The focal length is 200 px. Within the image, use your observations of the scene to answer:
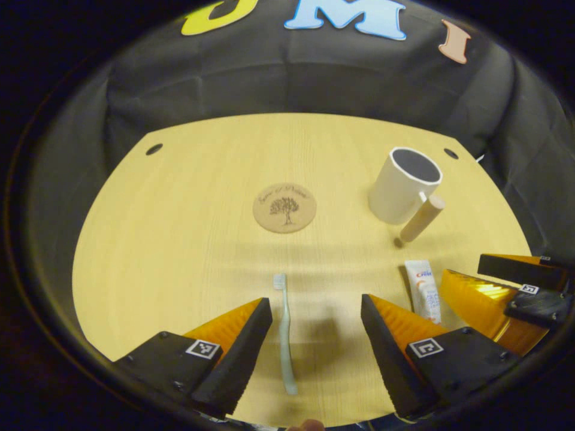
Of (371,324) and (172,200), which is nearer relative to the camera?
(371,324)

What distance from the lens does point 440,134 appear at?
0.524m

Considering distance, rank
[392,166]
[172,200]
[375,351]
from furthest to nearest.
[172,200], [392,166], [375,351]

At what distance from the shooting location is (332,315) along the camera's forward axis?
19.5cm

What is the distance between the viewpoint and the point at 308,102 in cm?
54.8

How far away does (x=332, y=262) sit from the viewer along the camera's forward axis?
0.787 feet

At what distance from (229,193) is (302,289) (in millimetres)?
212

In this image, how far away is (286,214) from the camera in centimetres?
28.7

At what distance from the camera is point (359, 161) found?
36.8 centimetres

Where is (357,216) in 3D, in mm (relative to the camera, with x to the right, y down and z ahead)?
(110, 1, 285)

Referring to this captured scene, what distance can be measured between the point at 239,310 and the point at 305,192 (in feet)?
0.777

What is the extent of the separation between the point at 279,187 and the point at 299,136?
0.642 feet

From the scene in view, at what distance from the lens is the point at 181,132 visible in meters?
0.495

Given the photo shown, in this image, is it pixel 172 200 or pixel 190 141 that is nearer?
pixel 172 200

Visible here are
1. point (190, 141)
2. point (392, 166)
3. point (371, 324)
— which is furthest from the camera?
point (190, 141)

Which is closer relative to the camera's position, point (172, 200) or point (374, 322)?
point (374, 322)

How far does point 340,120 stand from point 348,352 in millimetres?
616

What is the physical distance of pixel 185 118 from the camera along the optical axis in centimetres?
58.8

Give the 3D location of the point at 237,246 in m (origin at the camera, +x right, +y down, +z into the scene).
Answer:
(-0.070, 0.048, 0.257)

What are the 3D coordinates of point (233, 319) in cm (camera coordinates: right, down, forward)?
(-3.9, 7.9, 10.9)

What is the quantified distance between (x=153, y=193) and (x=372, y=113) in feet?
2.374

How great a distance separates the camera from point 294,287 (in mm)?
219

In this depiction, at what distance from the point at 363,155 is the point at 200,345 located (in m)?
0.443
